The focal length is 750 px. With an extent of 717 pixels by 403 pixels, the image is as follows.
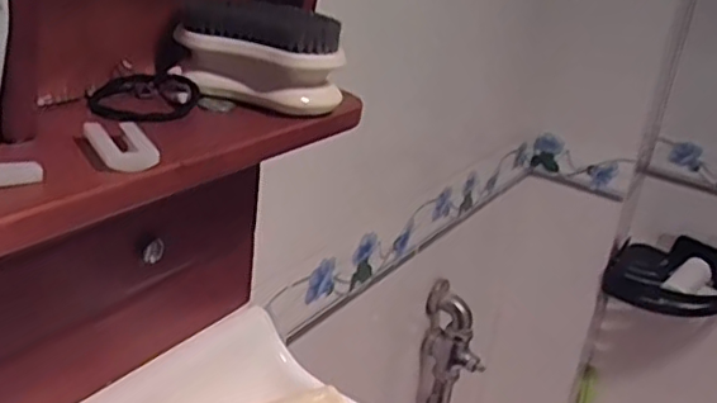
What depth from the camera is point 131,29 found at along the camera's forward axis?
0.48m

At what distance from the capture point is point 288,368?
68.5 centimetres

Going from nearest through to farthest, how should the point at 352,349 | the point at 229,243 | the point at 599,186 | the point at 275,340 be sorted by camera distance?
the point at 229,243 < the point at 275,340 < the point at 352,349 < the point at 599,186

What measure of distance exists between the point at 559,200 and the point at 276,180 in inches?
23.88

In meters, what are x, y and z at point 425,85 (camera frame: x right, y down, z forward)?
(0.129, -0.224, 1.460)

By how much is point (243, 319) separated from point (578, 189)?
98.8 cm

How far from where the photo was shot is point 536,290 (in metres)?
1.78

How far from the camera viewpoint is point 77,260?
1.639 ft

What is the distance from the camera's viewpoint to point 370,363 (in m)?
1.27

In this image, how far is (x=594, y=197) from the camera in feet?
4.91

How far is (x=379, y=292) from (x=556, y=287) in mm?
682

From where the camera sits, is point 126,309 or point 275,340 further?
point 275,340

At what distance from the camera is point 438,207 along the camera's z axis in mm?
1117

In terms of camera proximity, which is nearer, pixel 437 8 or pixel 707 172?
pixel 437 8

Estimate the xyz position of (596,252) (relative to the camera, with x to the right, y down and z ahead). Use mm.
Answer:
(516, 111, 1636)

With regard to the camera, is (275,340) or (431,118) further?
(431,118)

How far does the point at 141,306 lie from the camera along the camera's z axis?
0.55 metres

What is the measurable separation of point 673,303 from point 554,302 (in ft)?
1.28

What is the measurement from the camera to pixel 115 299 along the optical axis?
53.0 centimetres

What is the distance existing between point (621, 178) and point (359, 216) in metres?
0.58

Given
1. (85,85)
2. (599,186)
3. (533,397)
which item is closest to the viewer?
(85,85)

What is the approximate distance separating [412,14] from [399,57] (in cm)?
10.8

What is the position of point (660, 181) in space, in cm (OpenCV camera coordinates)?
(64.4, -4.2, 160.6)
